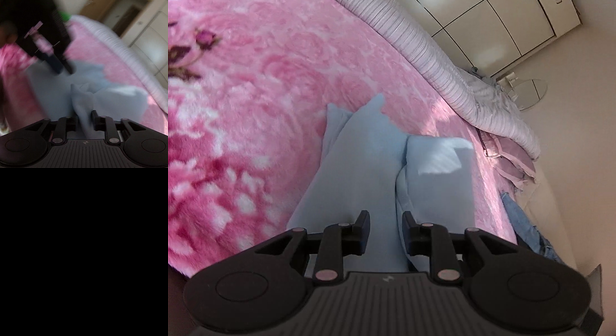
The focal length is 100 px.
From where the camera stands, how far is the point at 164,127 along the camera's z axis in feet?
1.546

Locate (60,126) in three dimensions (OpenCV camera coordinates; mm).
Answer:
(-20, 35, 73)

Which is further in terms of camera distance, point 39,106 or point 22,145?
point 39,106

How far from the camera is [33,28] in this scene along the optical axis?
109 mm

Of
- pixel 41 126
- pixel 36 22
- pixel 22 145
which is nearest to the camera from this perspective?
pixel 22 145

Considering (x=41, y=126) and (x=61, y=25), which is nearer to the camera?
(x=41, y=126)

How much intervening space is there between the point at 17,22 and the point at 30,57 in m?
0.073

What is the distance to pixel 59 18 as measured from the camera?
0.309ft

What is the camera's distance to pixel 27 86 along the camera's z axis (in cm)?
17.7

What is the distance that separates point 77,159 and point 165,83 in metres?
2.324

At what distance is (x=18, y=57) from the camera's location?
0.213 metres

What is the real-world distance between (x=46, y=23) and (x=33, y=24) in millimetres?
23

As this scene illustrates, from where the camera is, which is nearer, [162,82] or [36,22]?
[36,22]

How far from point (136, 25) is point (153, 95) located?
1917 mm

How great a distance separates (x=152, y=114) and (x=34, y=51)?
67.0 cm

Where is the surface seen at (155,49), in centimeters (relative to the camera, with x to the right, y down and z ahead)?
(153.6, -77.5, 157.9)

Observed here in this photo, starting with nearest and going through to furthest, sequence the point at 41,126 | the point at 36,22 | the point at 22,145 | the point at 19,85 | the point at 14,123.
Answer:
the point at 22,145 → the point at 41,126 → the point at 36,22 → the point at 14,123 → the point at 19,85

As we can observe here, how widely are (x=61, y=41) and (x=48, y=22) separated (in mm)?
32

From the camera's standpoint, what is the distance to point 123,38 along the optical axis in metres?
1.965

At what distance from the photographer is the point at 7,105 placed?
0.135 metres

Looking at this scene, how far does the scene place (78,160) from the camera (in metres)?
0.038

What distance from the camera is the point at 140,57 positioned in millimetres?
1830

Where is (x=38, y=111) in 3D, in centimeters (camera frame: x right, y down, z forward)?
(-7.9, 4.6, 14.9)
